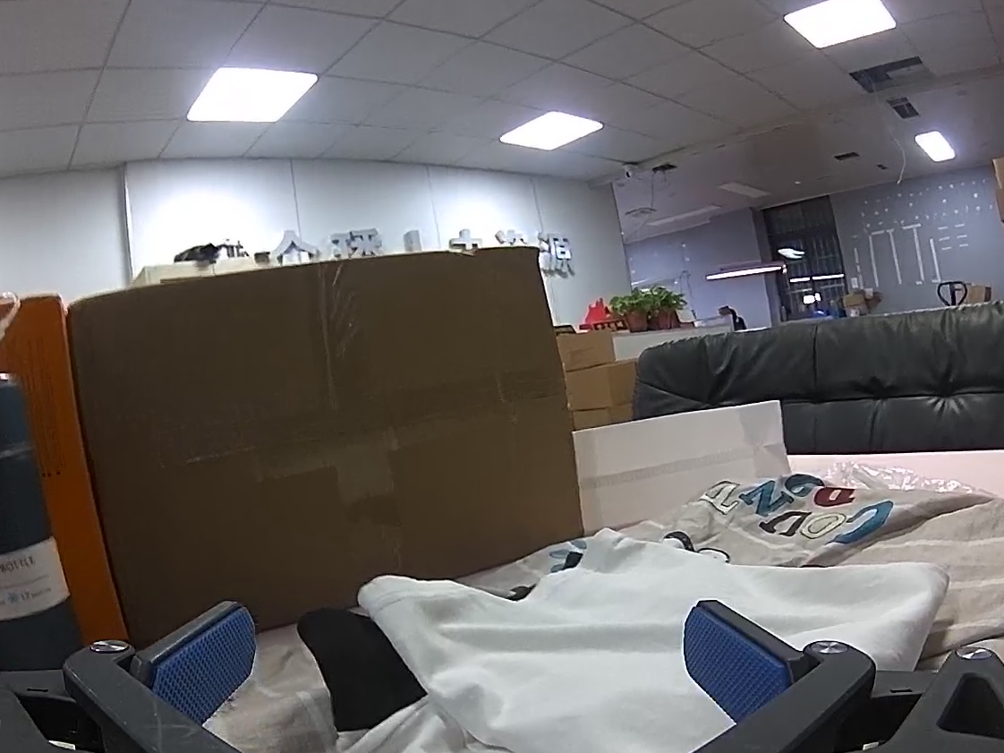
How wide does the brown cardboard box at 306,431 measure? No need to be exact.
25 centimeters
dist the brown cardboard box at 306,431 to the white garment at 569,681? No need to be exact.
30 centimeters
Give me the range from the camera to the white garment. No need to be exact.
25 centimeters
